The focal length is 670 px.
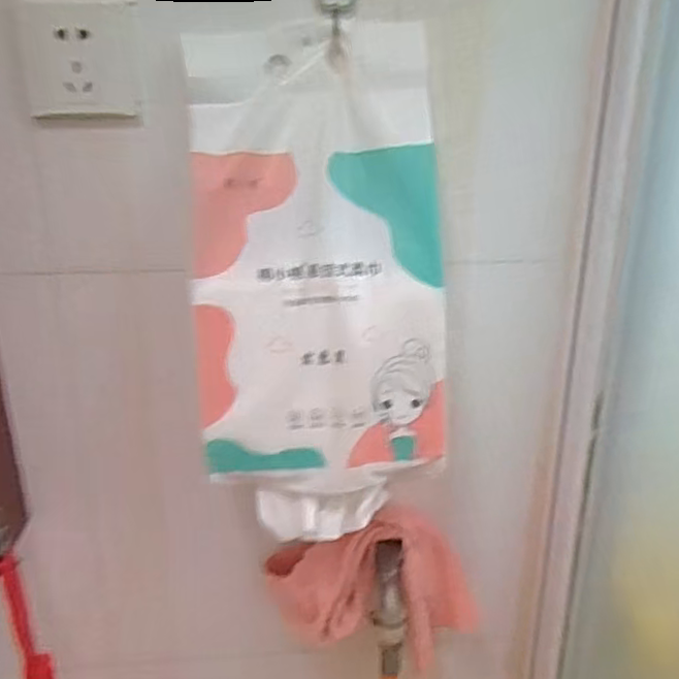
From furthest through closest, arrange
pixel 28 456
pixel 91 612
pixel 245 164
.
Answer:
pixel 91 612 → pixel 28 456 → pixel 245 164

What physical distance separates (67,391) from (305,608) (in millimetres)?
305

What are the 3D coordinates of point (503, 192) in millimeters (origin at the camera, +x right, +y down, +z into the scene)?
(147, -132, 604)

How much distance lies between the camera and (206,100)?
527mm

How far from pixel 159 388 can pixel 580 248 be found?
1.337 feet

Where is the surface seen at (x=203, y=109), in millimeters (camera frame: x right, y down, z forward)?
(-106, -180, 527)

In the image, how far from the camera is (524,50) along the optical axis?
0.561 m

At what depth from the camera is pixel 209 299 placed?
52.2 centimetres

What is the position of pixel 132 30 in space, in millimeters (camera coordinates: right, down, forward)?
(-161, -240, 522)

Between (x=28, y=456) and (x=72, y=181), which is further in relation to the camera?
(x=28, y=456)

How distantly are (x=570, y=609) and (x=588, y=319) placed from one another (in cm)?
31.2

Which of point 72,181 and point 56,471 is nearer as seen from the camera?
point 72,181

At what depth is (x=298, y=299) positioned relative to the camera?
0.534m

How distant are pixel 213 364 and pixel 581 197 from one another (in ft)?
1.147

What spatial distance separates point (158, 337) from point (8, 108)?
0.224m

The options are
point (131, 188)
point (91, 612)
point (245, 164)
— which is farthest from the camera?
point (91, 612)

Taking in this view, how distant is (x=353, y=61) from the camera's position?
0.542 m

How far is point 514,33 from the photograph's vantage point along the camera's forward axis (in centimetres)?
55.7

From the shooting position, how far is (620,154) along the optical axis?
55.9 cm

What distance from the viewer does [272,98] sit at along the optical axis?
536mm

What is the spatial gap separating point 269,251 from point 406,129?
0.149m

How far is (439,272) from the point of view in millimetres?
531

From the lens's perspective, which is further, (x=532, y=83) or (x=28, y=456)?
(x=28, y=456)
